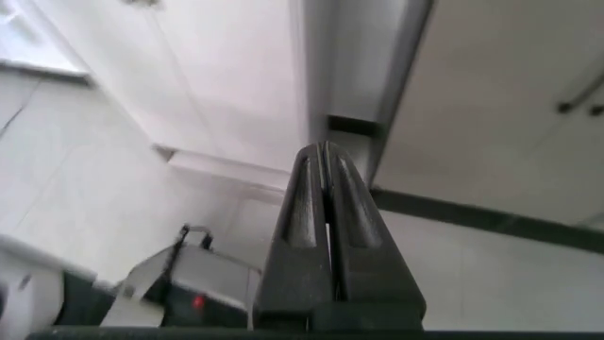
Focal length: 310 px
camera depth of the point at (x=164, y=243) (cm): 90.0
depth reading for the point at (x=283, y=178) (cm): 96.0
